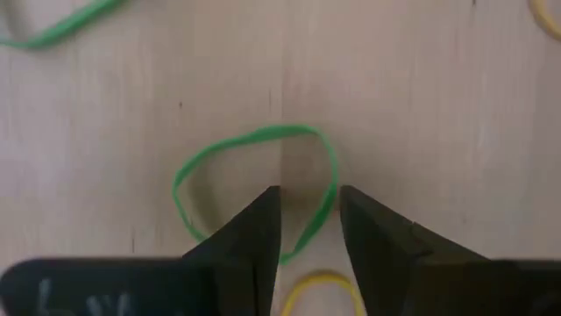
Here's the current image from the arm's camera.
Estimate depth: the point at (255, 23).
About 9.7 cm.
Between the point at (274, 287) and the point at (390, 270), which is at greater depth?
The point at (274, 287).
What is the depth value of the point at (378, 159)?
About 10.4 cm.
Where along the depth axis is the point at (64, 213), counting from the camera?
About 10.5 cm.
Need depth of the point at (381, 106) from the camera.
About 10.1 cm.
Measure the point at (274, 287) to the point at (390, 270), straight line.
About 5.6 cm.
